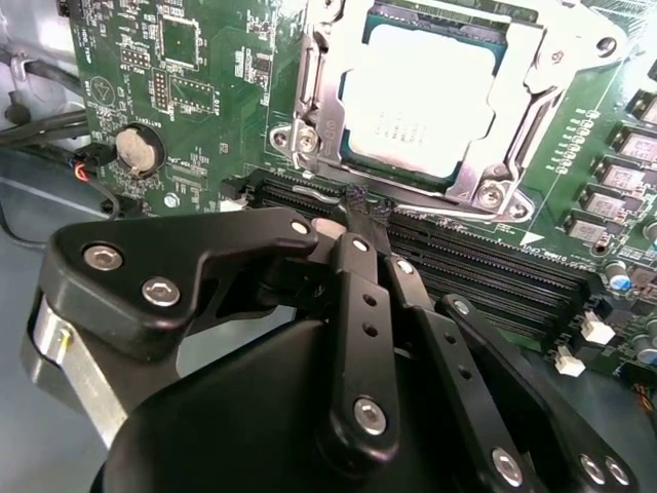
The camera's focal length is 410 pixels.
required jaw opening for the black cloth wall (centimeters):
Not in view
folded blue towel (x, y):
No folded blue towel visible
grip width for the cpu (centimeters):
4.8
